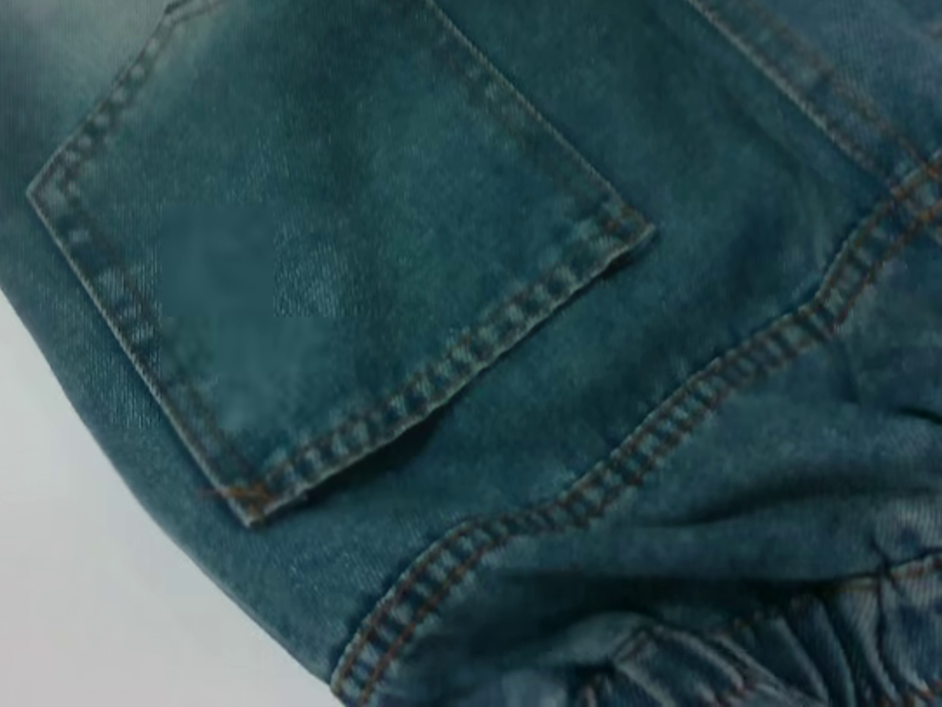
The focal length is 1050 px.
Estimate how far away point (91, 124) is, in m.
0.28
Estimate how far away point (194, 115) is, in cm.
27.4
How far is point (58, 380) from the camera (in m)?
0.26
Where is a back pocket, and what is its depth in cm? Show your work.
Location: (335, 218)
Opposite edges: (126, 351), (488, 62)
Size in pixels = √((488 − 126)² + (351 − 62)²) = 463 px
Physical size ≈ 11.5 cm
Depth = focal length × physical size / size in pixels = 1050 × 11.5 / 463 = 26.1 cm
